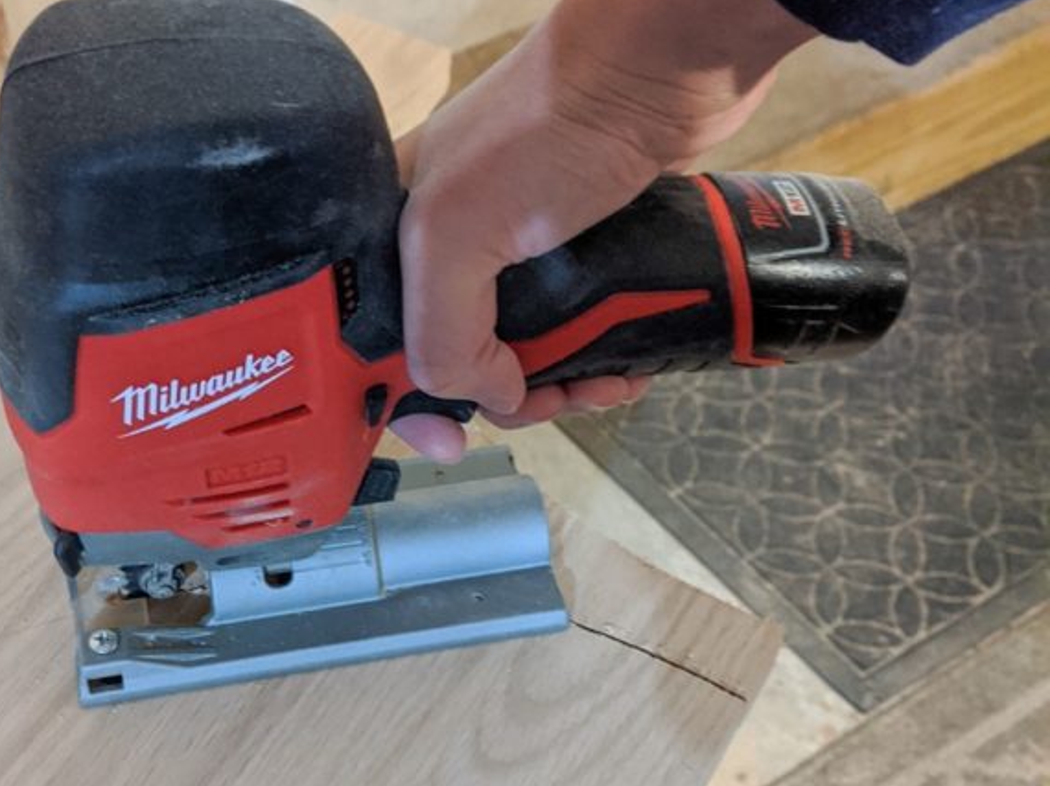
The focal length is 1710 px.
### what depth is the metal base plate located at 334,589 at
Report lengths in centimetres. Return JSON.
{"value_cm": 41.3}

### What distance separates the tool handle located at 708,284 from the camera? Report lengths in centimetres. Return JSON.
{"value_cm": 39.2}

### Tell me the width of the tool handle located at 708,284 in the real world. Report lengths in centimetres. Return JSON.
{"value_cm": 4.3}

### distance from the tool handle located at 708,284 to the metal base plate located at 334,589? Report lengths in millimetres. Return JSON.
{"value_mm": 113}

